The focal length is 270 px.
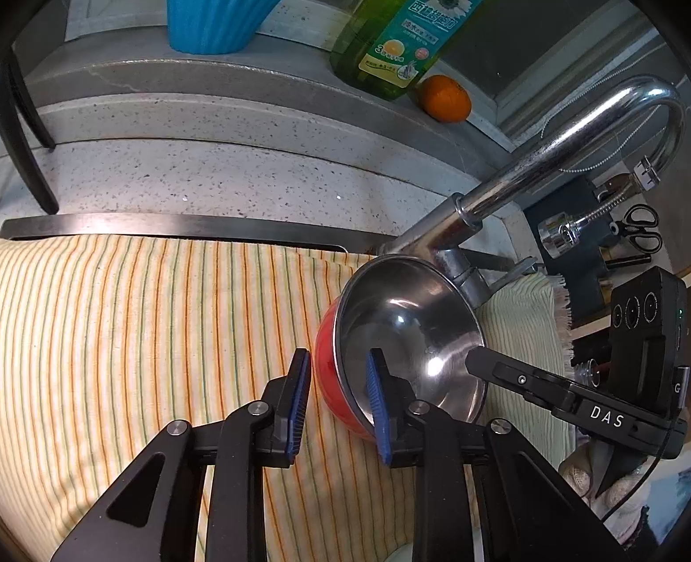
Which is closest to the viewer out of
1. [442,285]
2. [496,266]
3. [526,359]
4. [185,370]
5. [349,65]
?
[185,370]

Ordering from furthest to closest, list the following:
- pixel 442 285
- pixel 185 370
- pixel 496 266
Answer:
pixel 496 266 > pixel 442 285 > pixel 185 370

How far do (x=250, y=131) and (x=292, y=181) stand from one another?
2.68 inches

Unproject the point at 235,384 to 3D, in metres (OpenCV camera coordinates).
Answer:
(-0.060, 0.057, 0.132)

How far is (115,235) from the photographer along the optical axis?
13.2 cm

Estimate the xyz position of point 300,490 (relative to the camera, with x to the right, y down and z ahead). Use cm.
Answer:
(-2.5, 12.1, 12.1)

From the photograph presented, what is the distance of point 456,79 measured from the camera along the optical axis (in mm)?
341

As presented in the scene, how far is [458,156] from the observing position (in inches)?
12.60

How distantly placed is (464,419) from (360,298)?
96 mm

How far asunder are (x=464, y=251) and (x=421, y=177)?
11.5cm

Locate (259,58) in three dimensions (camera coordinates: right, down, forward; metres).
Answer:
(-0.079, -0.212, 0.183)

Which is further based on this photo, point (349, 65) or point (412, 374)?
point (349, 65)

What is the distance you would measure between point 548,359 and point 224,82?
1.694 feet

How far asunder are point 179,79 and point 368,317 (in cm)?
25.4

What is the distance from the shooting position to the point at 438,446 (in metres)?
0.060

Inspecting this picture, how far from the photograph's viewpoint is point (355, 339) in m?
0.156

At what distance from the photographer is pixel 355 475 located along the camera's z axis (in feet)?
0.458

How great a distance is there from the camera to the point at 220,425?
7.1 centimetres

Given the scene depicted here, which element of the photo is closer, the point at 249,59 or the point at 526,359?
the point at 249,59

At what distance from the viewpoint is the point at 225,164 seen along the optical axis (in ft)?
0.730

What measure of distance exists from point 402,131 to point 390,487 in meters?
0.340

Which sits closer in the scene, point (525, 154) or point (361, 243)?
point (525, 154)

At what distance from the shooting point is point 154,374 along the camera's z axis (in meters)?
0.112
